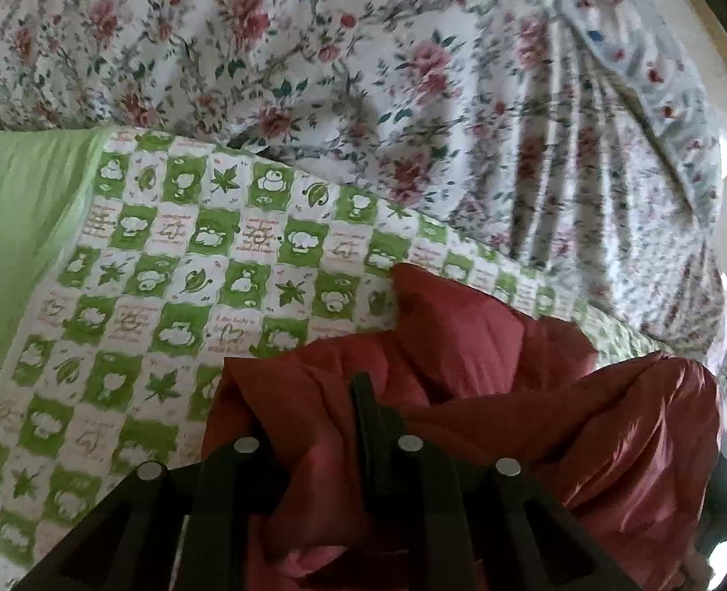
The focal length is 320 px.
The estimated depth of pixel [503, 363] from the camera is 260 mm.
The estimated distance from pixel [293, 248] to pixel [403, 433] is 220 mm.
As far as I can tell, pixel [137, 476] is 57 mm from the camera.
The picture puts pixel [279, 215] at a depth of 273 mm.
